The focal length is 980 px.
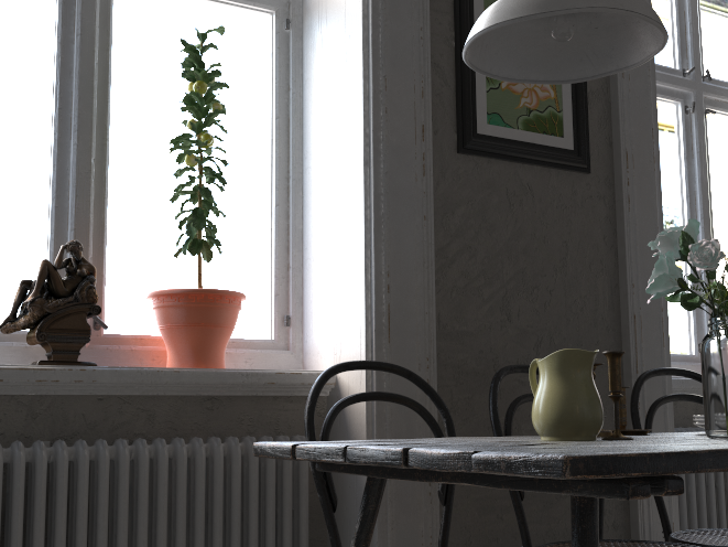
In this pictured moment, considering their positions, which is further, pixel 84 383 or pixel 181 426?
pixel 181 426

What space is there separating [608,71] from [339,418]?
1230 millimetres

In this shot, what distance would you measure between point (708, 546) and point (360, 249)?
3.87 ft

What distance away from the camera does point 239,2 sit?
119 inches

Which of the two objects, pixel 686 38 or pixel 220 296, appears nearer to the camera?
pixel 220 296

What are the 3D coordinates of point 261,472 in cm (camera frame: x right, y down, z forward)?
(-27, 53, 258)

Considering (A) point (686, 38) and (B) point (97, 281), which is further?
(A) point (686, 38)

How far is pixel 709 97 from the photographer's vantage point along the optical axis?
4.09 m

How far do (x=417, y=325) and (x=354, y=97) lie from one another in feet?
2.20

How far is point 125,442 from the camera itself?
2366 millimetres

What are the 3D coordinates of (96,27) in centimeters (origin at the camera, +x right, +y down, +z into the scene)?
(-75, -69, 273)

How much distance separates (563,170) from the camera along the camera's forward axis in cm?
308

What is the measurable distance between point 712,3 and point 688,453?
31.4ft

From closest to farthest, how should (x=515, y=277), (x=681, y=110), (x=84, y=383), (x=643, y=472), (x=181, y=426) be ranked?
(x=643, y=472)
(x=84, y=383)
(x=181, y=426)
(x=515, y=277)
(x=681, y=110)

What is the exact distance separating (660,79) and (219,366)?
229 centimetres

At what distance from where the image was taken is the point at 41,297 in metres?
2.43

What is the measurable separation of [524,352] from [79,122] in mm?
1431

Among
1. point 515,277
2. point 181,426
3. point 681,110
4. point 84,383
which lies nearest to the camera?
point 84,383

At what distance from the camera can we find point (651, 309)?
3.16 meters

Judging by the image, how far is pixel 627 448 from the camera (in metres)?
1.37

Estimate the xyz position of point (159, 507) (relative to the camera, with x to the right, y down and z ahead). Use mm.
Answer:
(-503, 574, 2389)

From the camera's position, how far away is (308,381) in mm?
2700

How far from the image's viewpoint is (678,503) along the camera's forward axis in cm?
341
